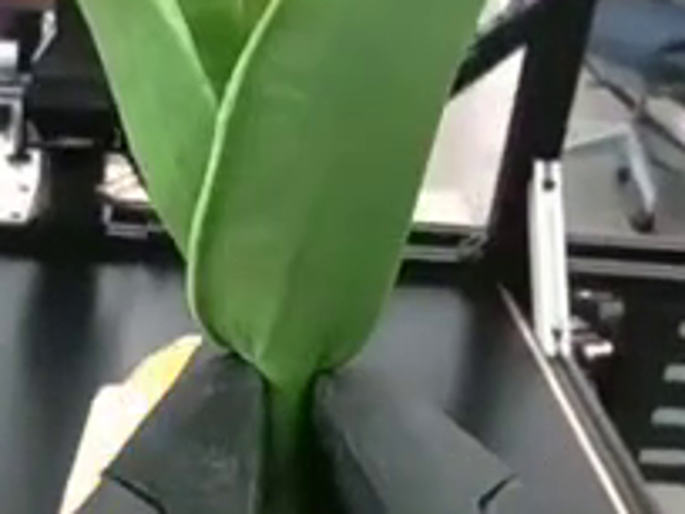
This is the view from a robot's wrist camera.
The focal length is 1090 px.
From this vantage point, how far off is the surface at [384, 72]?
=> It's about 94 millimeters away.
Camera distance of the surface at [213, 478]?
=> The surface at [213, 478] sits about 74 millimeters away.
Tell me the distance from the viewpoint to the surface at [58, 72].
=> About 785 millimeters from the camera.
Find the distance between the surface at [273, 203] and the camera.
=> That's 97 millimeters.
